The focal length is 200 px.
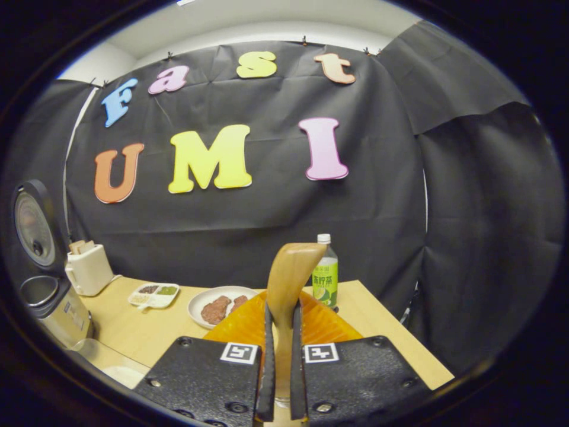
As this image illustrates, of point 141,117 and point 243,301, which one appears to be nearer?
point 243,301

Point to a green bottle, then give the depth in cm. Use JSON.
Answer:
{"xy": [325, 276], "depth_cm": 39.9}

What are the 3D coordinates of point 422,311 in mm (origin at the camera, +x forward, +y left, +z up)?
(668, -727, -570)

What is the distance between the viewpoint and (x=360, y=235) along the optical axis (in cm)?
70.6

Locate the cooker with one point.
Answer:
(54, 299)

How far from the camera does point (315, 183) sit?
2.302 feet

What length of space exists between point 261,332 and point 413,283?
975mm

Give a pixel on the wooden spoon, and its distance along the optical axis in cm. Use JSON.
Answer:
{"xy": [289, 276], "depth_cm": 10.9}

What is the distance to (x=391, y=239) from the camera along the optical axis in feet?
2.302

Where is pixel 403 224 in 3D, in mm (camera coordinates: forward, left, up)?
(696, -510, -50)

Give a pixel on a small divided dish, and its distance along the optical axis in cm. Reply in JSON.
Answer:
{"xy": [153, 292], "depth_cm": 45.9}

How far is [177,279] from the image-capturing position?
2.205 ft

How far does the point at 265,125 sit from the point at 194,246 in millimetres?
629

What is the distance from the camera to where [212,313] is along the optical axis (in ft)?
1.294

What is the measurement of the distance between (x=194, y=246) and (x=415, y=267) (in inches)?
39.42

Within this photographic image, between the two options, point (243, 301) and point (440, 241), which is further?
point (440, 241)

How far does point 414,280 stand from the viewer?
72.6 centimetres

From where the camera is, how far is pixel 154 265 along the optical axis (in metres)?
0.663

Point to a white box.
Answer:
(88, 270)

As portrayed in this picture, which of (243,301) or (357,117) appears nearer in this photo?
(243,301)

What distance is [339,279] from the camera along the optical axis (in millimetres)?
708

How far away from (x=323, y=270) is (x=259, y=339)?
0.346 metres
